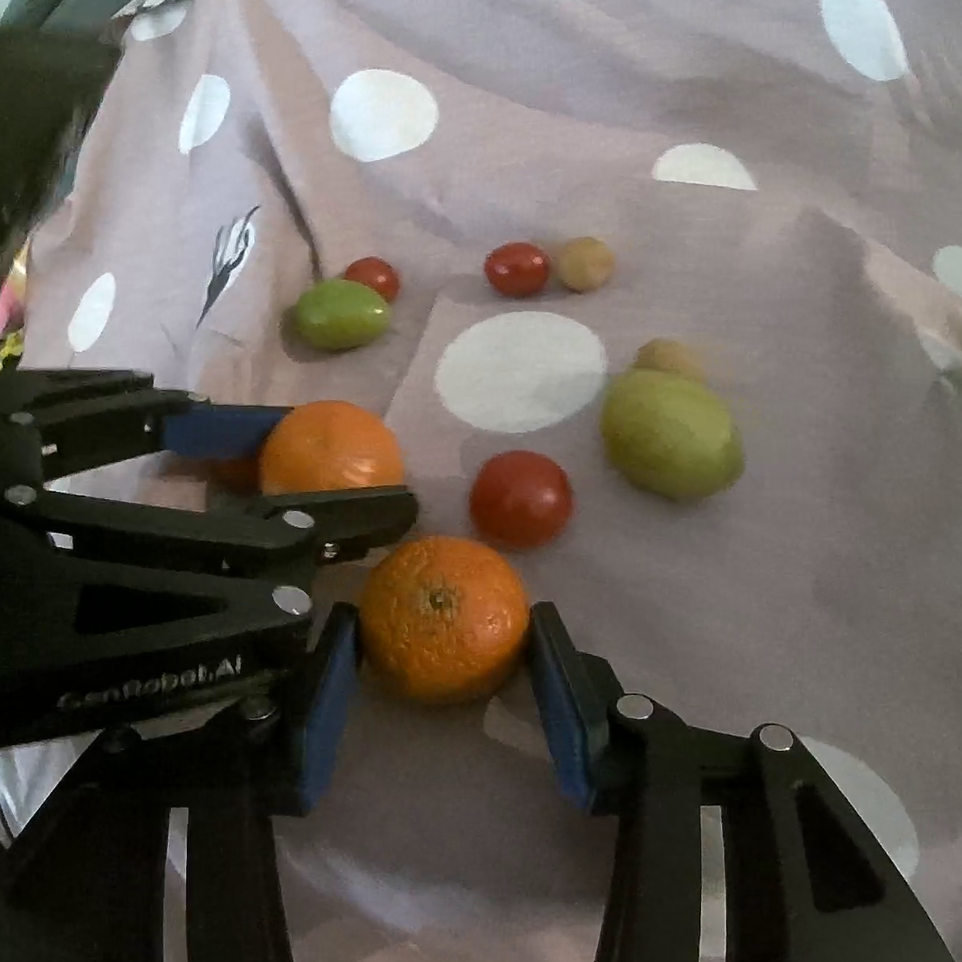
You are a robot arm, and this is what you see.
Is the orange fruit at (444, 612) over 2 inches across? Return JSON. Answer: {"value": false}
Assuming the camera doesn't move, which way should the green fruit at (669, 433) be pushed sideways so it sits in the horizontal centre of the image? Return JSON. Answer: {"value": "left"}
In the photo, does the green fruit at (669, 433) lie right or left of the orange fruit at (444, 612)? Return JSON. Answer: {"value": "right"}
